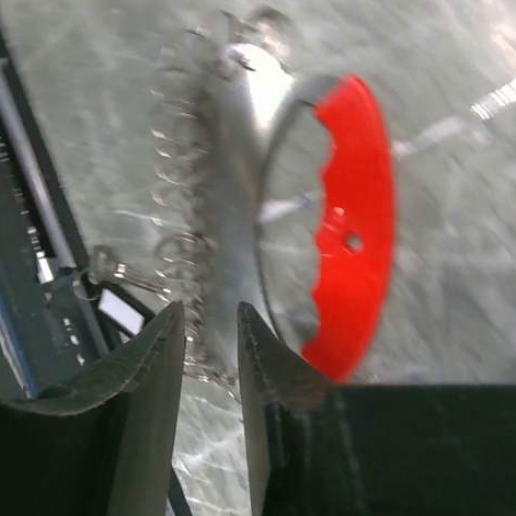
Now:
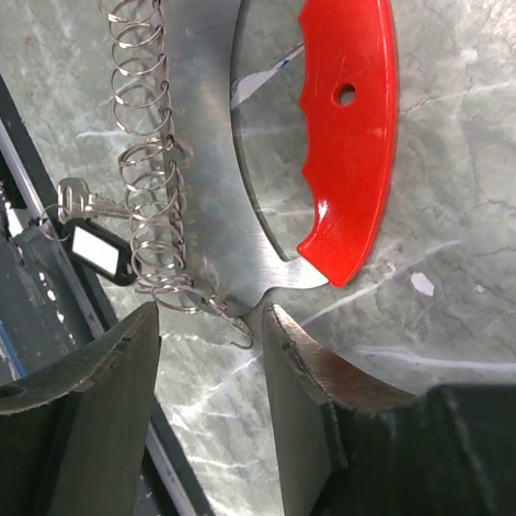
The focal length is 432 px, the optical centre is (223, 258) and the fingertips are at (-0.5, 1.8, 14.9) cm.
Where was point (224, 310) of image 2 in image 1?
[232, 385]
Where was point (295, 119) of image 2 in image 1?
[308, 246]
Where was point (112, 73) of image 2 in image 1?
[152, 172]
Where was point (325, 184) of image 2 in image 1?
[329, 304]
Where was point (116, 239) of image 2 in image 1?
[141, 307]
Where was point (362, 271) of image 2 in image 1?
[351, 375]
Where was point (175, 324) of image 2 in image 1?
[188, 387]
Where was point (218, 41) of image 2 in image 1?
[250, 169]
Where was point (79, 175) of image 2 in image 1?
[112, 245]
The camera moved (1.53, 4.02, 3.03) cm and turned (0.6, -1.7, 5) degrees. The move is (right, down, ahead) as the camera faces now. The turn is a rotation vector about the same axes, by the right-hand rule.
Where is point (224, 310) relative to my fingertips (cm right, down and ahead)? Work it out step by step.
Match in image 1: (232, 385)
Lens distortion: small
Corrected for the turn = (232, 385) rotated by (-0.6, 1.7, -5) degrees = (256, 388)
Shift in y = 388 - 310 = 78 px
Pixels from centre = 388 - 258 = 130 px
Depth = (focal length * move down - pixels from centre * move ahead) / shift = (432 * 4.02 - 130 * 3.03) / 78 = (1736.64 - 393.9) / 78 = 1342.74 / 78 = 17.2 cm
Right of the camera = (x - centre x) * depth / focal length = (224 - 223) * 17.2 / 432 = 0.0 cm
Down from the camera = (y - centre y) * depth / focal length = (310 - 258) * 17.2 / 432 = 2.1 cm
From the fingertips = (right, down, depth) - fingertips = (0.0, 2.1, 17.2) - (-0.5, 1.8, 14.9) = (0.5, 0.3, 2.3) cm
Between the fingers? no
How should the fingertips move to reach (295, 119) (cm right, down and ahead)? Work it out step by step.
Match in image 1: (308, 246)
Lens distortion: small
Corrected for the turn = (308, 246) rotated by (-0.6, 1.7, -5) degrees = (320, 242)
Shift in y = 242 - 119 = 123 px
Pixels from centre = 242 - 258 = -16 px
Depth = (focal length * move down - pixels from centre * move ahead) / shift = (432 * 4.02 - (-16) * 3.03) / 123 = (1736.64 - (-48.48)) / 123 = 1785.12 / 123 = 14.5 cm
Right of the camera = (x - centre x) * depth / focal length = (295 - 223) * 14.5 / 432 = 2.4 cm
Down from the camera = (y - centre y) * depth / focal length = (119 - 258) * 14.5 / 432 = -4.7 cm
From the fingertips = (right, down, depth) - fingertips = (2.4, -4.7, 14.5) - (-0.5, 1.8, 14.9) = (2.9, -6.5, -0.4) cm
Between the fingers? no
